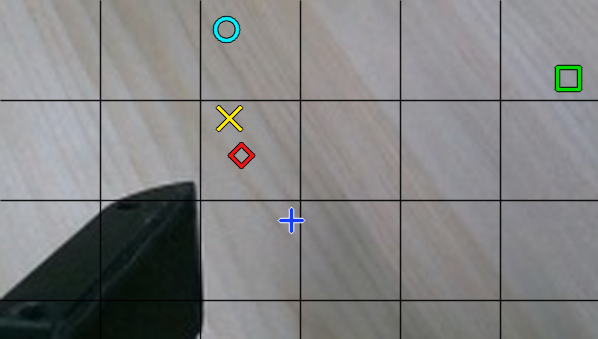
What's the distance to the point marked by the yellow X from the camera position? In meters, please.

0.157 m

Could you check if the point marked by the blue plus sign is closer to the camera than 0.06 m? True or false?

false

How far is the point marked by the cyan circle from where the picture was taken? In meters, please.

0.164 m

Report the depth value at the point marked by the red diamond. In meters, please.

0.153 m

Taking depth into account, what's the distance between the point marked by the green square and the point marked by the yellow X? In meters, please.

0.077 m

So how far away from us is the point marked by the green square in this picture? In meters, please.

0.144 m

